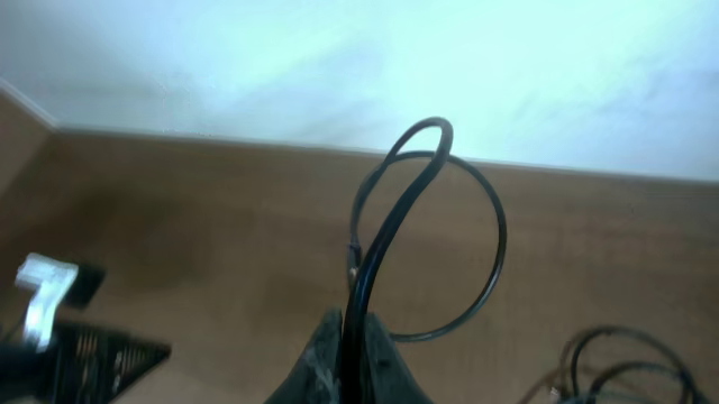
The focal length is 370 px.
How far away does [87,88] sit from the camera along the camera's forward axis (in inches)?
29.09

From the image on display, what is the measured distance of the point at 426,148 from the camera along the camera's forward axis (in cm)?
62.8

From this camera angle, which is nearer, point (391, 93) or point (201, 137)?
point (391, 93)

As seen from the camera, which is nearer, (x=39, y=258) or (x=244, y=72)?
(x=244, y=72)

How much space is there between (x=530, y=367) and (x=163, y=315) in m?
0.546

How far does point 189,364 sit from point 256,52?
47.4 centimetres

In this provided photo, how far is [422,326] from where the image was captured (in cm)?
49.9

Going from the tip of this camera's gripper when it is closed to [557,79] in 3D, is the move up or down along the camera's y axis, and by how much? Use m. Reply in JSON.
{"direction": "up", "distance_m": 0.185}

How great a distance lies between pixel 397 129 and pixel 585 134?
27.3 cm

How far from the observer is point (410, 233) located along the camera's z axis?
57.7cm

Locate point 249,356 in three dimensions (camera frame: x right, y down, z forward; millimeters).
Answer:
(-153, 225, 524)

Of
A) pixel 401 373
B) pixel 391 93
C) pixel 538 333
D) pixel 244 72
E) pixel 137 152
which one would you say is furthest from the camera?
pixel 137 152

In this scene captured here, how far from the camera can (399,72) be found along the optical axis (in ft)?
1.649

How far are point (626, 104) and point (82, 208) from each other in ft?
3.193

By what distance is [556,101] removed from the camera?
1.559 ft

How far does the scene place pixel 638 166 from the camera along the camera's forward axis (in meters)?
0.533

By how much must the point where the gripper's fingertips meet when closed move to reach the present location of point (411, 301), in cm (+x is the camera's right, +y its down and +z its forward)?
(7.9, 10.9, 42.5)

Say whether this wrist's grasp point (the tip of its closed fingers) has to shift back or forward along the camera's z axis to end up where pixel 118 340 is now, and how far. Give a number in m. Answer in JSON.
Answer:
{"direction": "forward", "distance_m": 0.252}

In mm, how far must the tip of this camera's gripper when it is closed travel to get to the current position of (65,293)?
379

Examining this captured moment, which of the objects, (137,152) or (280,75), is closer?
(280,75)

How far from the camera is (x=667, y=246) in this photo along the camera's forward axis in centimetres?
48.9

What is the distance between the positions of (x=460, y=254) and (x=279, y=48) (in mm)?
400

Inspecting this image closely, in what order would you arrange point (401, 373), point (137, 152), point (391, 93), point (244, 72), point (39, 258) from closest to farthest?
point (401, 373), point (391, 93), point (244, 72), point (39, 258), point (137, 152)

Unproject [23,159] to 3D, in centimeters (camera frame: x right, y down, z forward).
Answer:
(-80.5, -9.8, 87.2)

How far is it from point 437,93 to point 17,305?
819 millimetres

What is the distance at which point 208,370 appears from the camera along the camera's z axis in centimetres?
52.5

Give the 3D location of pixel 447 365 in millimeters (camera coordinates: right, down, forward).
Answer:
(118, 212, 467)
